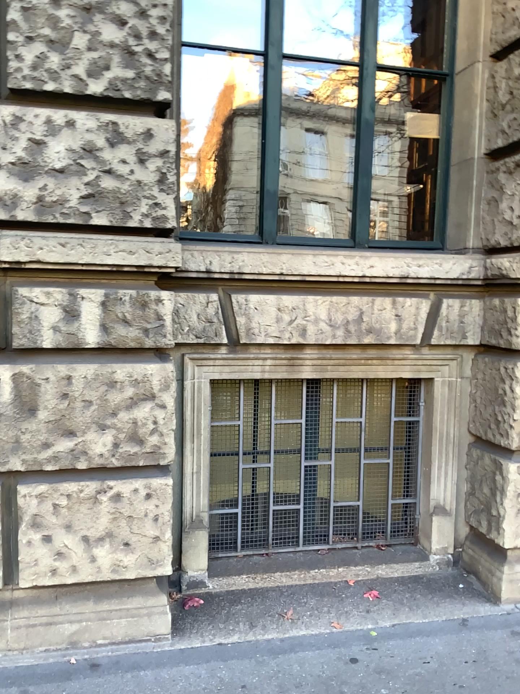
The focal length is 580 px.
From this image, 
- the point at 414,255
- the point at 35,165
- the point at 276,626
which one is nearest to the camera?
the point at 35,165

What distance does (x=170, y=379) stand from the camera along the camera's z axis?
260 centimetres

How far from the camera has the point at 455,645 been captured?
2.60 meters

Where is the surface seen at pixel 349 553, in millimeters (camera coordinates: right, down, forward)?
(510, 1202, 3238)

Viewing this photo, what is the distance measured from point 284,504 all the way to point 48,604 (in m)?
1.29

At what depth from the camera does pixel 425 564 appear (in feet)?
10.5

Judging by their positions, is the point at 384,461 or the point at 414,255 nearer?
the point at 414,255

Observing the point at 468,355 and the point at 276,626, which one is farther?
the point at 468,355

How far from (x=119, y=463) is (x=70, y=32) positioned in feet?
5.78

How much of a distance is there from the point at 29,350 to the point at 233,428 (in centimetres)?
117

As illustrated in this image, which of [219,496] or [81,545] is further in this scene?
[219,496]

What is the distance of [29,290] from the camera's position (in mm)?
2318

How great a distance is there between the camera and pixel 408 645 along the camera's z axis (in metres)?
2.60

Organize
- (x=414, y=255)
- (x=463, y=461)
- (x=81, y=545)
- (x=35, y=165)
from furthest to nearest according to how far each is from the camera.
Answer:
(x=463, y=461) > (x=414, y=255) > (x=81, y=545) > (x=35, y=165)

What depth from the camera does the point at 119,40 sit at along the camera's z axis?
7.58 feet

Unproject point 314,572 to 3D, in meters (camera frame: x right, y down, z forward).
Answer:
(0.30, 1.25, 3.09)

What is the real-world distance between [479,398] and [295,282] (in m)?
1.24

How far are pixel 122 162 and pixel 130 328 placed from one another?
68 centimetres

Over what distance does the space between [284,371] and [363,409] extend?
0.55 metres

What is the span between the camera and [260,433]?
312cm

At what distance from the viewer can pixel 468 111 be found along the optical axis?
315 cm

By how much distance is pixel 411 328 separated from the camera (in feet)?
10.0

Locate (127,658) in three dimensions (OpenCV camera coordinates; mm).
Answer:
(-561, 1359, 2449)
